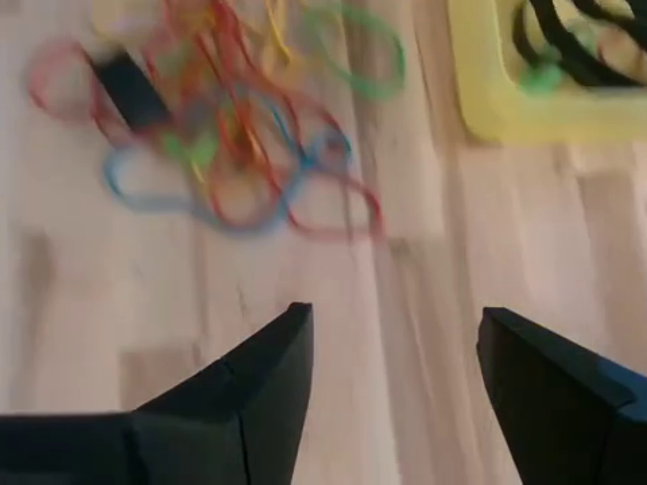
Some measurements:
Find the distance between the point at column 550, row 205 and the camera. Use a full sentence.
From the lens, the point at column 550, row 205 is about 24.7 cm away.

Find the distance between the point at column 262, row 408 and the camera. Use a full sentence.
From the lens, the point at column 262, row 408 is about 6.6 cm away.

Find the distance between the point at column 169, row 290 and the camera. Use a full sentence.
From the lens, the point at column 169, row 290 is about 22.7 cm away.

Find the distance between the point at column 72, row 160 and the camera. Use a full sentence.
From the lens, the point at column 72, row 160 is about 23.8 cm away.

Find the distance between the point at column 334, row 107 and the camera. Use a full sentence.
From the lens, the point at column 334, row 107 is about 25.2 cm away.

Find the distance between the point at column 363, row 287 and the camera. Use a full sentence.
From the lens, the point at column 363, row 287 is about 23.2 cm away.

